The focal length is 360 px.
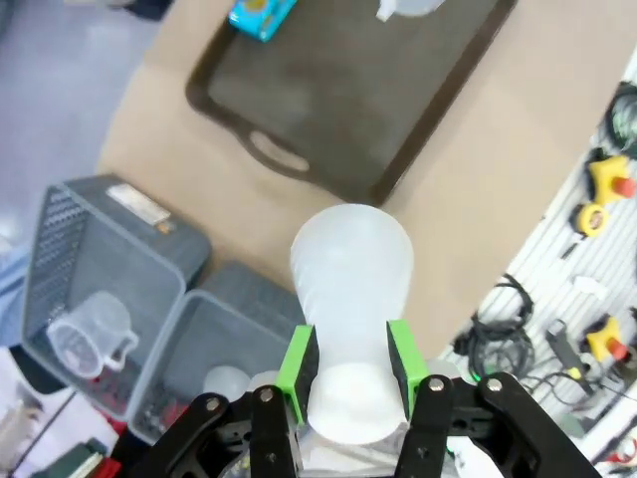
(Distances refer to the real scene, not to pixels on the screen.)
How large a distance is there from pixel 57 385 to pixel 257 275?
1.52 m

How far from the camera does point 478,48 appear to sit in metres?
0.37

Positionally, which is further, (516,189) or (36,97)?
(36,97)

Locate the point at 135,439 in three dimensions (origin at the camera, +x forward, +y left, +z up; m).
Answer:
(1.301, 0.828, -0.870)

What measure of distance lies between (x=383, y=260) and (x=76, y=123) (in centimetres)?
171.9

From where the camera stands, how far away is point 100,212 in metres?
0.35

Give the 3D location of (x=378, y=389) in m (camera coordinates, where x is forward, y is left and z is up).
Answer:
(0.122, -0.021, -0.052)

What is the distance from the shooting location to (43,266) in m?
0.41

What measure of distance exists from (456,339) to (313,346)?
0.61 m

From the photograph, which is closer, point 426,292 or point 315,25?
point 315,25

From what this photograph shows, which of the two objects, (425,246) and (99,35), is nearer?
(425,246)

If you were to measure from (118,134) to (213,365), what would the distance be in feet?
1.27

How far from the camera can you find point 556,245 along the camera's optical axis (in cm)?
60.8

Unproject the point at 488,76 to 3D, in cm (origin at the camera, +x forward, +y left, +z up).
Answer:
(39.9, -21.6, 21.8)

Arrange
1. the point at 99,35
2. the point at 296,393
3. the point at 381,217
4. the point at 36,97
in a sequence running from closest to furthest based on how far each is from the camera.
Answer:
the point at 296,393 < the point at 381,217 < the point at 99,35 < the point at 36,97

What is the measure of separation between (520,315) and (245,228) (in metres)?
0.56

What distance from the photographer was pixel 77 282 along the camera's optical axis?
513 millimetres

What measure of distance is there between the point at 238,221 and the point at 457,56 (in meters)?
0.36

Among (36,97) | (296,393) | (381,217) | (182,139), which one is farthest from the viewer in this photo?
(36,97)

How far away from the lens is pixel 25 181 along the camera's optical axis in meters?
1.43

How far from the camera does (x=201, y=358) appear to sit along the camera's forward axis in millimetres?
547

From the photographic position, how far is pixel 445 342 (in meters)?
0.53

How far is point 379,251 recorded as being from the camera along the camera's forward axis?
20.2cm
